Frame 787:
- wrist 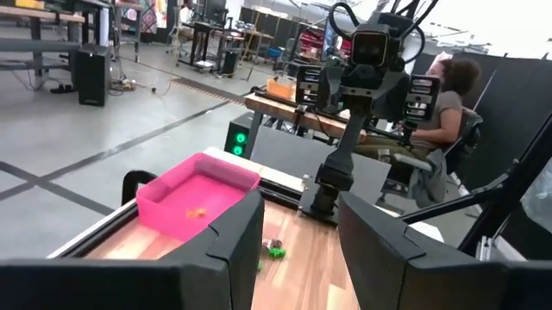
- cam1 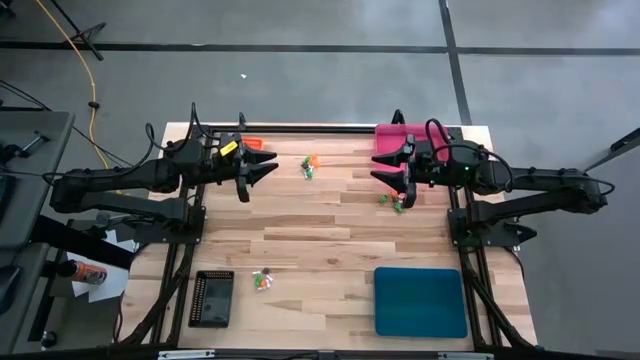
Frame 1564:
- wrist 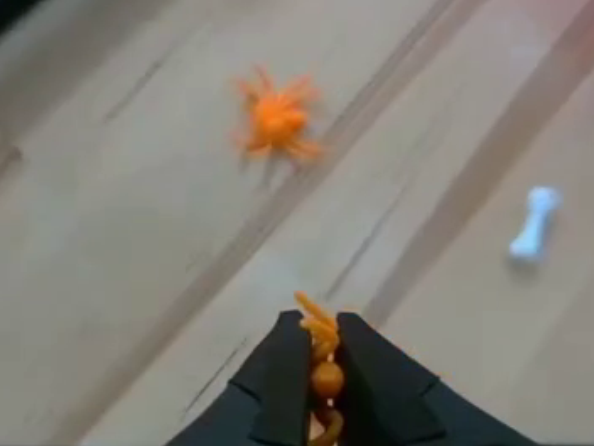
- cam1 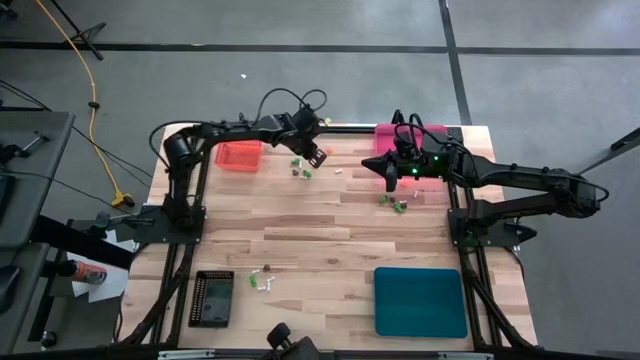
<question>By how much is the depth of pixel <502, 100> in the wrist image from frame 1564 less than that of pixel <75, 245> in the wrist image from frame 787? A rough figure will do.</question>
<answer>0.3 m</answer>
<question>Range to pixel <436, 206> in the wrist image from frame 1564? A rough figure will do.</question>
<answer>0.2 m</answer>
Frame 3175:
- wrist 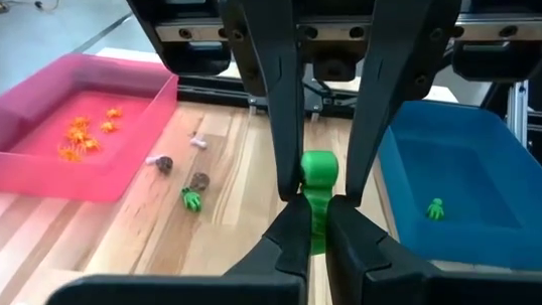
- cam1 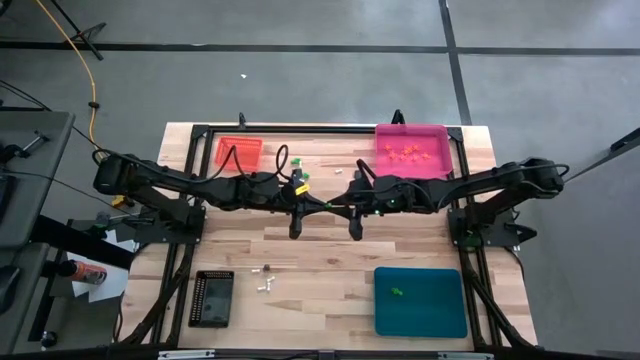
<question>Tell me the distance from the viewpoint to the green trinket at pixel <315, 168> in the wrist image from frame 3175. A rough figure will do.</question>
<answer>0.1 m</answer>
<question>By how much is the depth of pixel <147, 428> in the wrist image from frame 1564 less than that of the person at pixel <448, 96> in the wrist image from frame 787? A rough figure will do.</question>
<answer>1.6 m</answer>
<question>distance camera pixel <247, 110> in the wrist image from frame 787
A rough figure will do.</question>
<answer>4.5 m</answer>
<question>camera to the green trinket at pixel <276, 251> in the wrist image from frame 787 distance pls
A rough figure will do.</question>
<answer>0.6 m</answer>
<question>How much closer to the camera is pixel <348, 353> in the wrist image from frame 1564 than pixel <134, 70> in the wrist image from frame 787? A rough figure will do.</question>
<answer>4.7 m</answer>
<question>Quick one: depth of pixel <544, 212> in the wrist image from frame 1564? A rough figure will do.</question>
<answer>0.2 m</answer>
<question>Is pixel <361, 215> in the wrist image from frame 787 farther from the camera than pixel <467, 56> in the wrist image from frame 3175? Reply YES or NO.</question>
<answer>NO</answer>
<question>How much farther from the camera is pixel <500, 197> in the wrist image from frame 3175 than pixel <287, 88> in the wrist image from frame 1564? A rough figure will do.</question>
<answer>0.3 m</answer>
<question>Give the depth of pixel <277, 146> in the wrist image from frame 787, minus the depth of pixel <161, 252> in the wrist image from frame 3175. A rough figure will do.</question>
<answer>1.4 m</answer>
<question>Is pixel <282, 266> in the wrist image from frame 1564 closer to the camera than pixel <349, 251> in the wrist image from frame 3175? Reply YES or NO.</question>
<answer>NO</answer>
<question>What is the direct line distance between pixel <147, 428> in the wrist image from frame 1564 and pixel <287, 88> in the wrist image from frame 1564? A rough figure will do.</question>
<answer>0.1 m</answer>
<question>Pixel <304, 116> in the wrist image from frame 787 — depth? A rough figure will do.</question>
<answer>1.7 m</answer>
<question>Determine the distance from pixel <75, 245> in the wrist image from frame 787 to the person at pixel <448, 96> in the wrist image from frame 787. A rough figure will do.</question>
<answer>2.0 m</answer>
